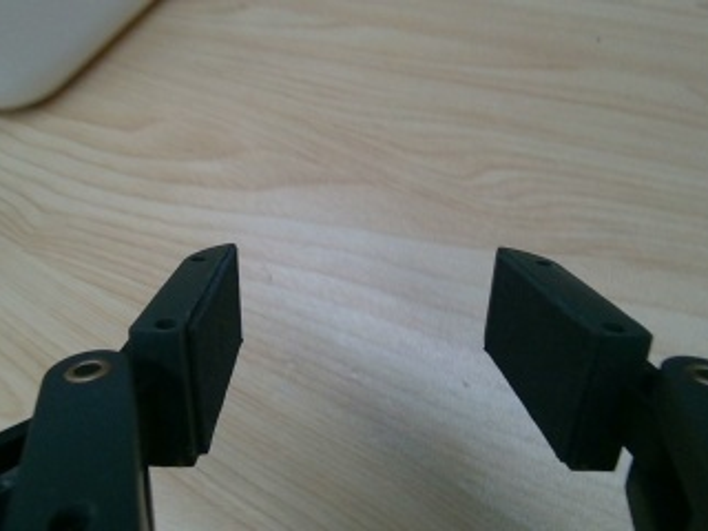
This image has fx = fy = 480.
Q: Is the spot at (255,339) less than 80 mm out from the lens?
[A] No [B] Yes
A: A
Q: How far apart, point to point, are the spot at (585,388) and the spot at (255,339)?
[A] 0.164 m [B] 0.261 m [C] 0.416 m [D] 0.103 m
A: D
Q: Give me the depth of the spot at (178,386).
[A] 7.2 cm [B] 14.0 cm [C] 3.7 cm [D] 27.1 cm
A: A
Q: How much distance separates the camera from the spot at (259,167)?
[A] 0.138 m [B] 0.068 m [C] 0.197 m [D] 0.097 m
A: C
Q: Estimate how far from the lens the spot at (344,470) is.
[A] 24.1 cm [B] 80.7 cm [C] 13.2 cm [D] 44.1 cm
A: C
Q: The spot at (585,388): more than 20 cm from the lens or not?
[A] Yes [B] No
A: B
